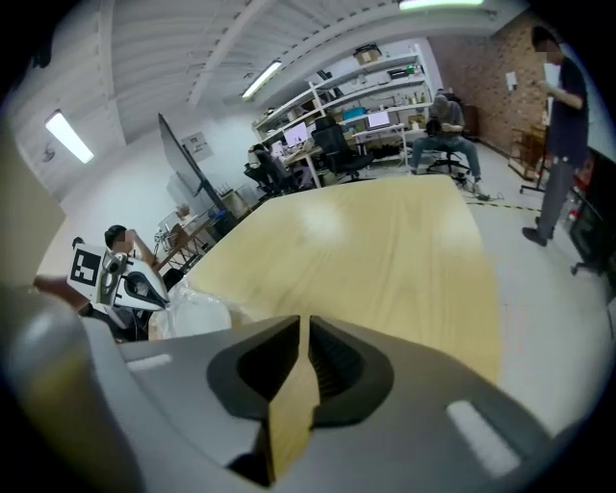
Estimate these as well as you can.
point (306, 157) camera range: 83.1 inches
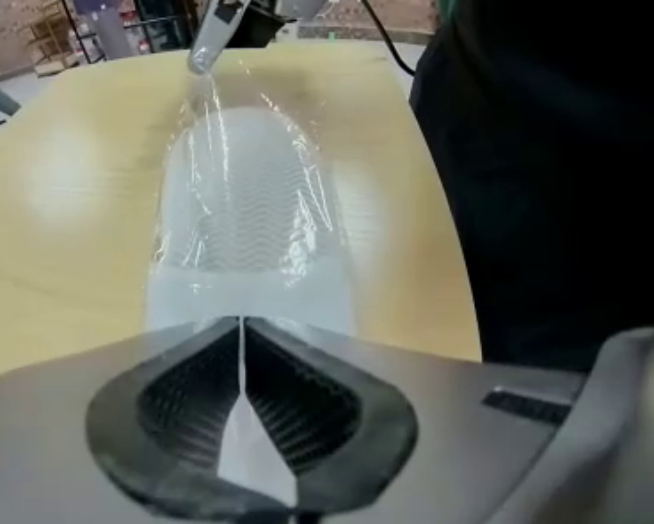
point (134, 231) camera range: 6.3 inches
